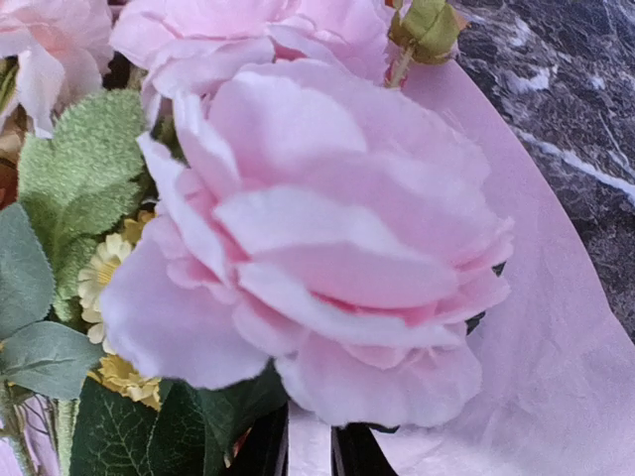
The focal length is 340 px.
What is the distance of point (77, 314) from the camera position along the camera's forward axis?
3.35 inches

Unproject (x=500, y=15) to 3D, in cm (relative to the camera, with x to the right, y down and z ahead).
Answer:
(8.7, -10.1, 11.3)

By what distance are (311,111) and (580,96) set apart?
0.135 meters

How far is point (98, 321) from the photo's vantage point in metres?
0.084

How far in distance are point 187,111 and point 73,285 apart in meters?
0.063

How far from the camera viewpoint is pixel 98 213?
0.077 m

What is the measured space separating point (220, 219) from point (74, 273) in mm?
58

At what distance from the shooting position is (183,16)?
0.064 metres

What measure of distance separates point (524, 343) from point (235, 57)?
0.126m

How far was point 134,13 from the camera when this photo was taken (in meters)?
0.062

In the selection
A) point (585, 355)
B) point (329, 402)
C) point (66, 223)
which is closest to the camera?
point (329, 402)

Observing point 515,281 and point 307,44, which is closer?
point 307,44

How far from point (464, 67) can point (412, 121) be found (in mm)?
83

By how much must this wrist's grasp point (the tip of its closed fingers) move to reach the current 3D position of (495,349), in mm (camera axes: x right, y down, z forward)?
(65, -13, 9)

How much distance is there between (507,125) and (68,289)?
15.9 centimetres

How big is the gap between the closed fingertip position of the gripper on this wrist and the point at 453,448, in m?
0.059

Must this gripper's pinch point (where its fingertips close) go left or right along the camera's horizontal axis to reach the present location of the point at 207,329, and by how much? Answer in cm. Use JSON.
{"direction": "left", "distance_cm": 1.7}

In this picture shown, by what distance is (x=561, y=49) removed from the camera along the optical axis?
0.108m

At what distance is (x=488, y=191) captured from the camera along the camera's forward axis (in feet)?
0.355

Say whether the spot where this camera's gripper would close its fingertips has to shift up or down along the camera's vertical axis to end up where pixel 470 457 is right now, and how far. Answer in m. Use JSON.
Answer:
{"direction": "down", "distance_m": 0.031}

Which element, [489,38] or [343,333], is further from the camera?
[489,38]

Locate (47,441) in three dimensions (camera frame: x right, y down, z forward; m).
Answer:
(-0.141, 0.110, 0.122)

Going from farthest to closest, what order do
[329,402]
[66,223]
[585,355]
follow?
[585,355] > [66,223] > [329,402]

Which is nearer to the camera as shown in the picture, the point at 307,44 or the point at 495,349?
the point at 307,44

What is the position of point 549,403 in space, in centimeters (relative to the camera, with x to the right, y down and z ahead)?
(9.2, 6.3, 9.7)

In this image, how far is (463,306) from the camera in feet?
0.201

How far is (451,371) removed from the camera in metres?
0.060
